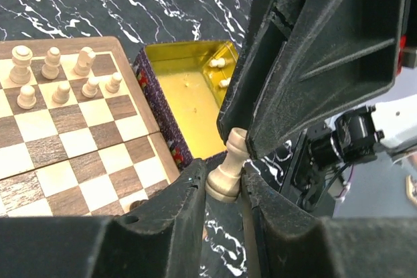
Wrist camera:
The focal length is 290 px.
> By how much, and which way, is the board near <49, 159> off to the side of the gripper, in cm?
17.3 left
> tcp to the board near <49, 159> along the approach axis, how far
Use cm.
7.9
